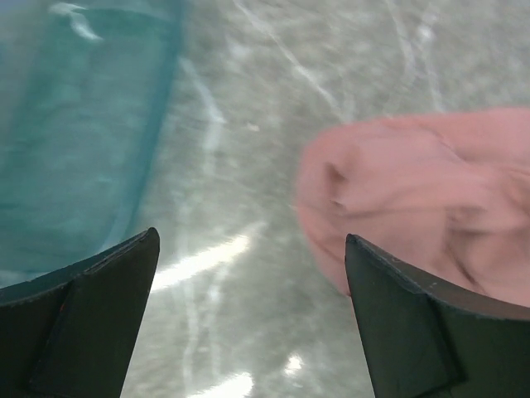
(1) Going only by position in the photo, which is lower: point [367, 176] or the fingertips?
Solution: The fingertips.
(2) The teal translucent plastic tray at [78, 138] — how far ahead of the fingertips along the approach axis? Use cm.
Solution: 21.2 centimetres.
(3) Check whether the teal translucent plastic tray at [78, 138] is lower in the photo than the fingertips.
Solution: No.
